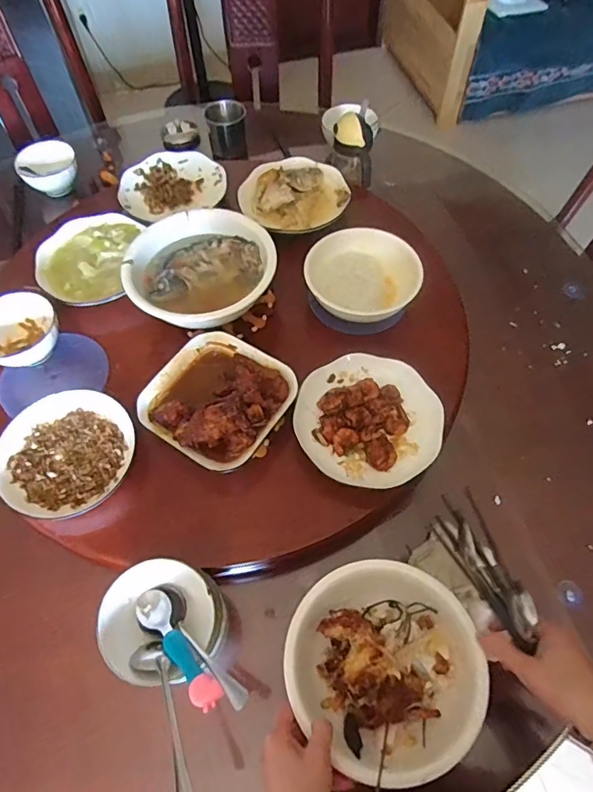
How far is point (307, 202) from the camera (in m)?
0.845
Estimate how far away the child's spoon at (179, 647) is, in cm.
48.7
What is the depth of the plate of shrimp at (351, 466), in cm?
64.7
